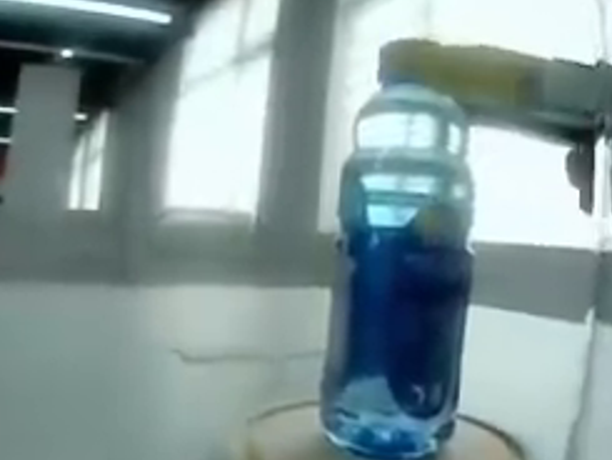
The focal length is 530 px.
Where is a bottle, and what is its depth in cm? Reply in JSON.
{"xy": [403, 273], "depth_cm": 24.2}
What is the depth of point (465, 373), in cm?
54.1
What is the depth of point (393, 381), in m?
0.251
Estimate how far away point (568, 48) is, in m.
1.421
